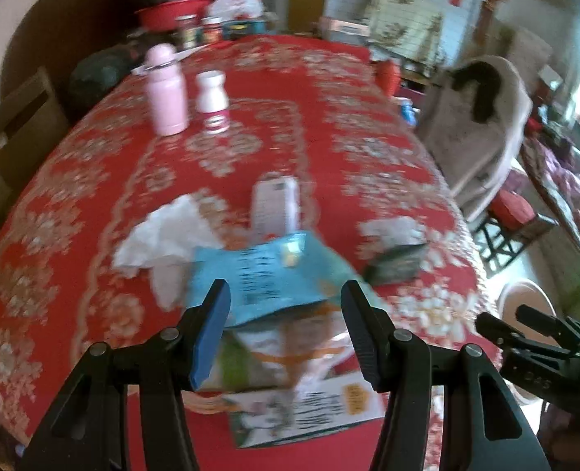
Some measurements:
When the point at (301, 288) and the point at (469, 160) are compared by camera distance, the farther is the point at (469, 160).
Along the camera's viewing axis, the blue packet at (264, 282) is 19.9 cm out.
The segment joining the blue packet at (264, 282) and the point at (235, 55) has a length of 81.6 cm.
The distance from the point at (341, 140) to the point at (301, 288) is 33.3 cm.
